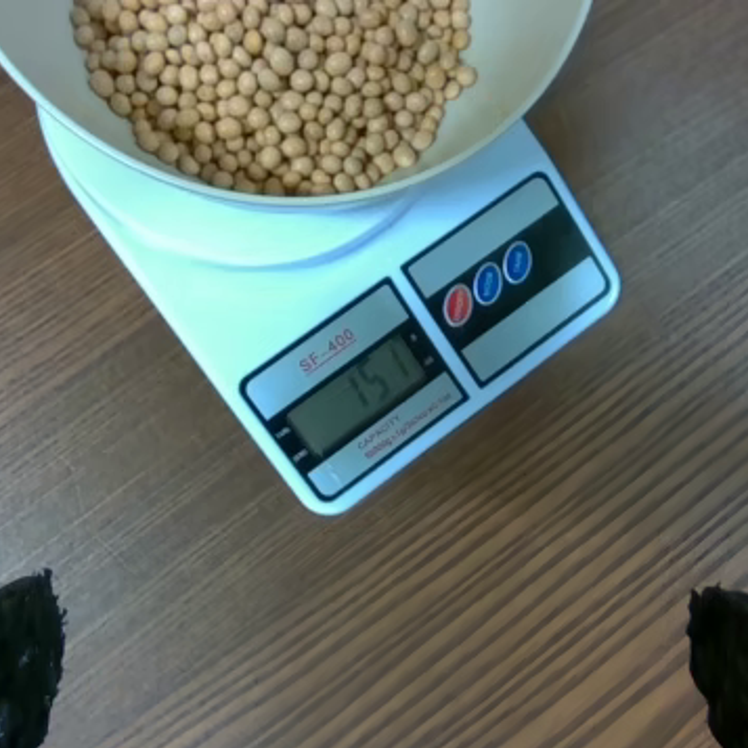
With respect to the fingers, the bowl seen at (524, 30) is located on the right.
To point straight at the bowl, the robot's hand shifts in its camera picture up.
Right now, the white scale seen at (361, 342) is one hundred sixty-two millimetres from the gripper tips.
